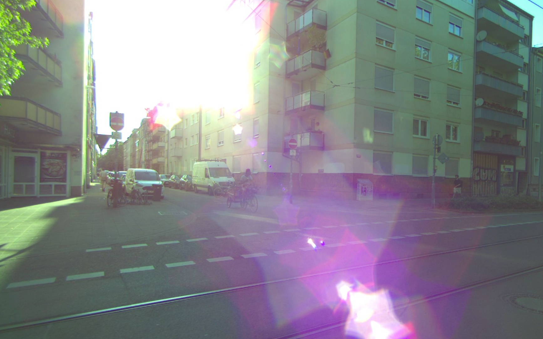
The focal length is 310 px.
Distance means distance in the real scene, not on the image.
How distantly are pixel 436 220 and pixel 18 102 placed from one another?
59.4ft

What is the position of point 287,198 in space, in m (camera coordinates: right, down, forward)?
(0.97, 1.74, 19.22)

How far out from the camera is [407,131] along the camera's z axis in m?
22.1

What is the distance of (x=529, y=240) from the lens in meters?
7.56

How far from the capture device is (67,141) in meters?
18.5

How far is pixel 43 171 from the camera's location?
55.7ft

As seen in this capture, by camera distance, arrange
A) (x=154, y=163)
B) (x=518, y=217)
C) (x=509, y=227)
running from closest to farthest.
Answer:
(x=509, y=227) → (x=518, y=217) → (x=154, y=163)

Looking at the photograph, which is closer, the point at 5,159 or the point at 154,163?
the point at 5,159

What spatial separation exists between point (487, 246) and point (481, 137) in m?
26.8

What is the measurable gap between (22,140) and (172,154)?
30746 millimetres

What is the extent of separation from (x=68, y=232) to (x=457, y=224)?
1141 cm

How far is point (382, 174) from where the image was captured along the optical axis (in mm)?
20814

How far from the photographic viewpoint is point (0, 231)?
7.81 meters

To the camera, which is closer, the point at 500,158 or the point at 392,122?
the point at 392,122

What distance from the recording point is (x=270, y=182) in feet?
76.6

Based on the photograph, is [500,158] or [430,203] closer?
[430,203]

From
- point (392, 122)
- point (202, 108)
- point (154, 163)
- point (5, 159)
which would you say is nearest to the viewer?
point (5, 159)

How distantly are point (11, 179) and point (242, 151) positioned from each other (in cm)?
1547

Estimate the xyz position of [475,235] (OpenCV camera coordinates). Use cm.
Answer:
(543, 170, 809)

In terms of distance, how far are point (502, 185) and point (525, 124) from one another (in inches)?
280

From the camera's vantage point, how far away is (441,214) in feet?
41.5

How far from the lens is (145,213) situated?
1149 centimetres

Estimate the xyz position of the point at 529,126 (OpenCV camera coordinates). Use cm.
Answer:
(2629, -422, 3109)
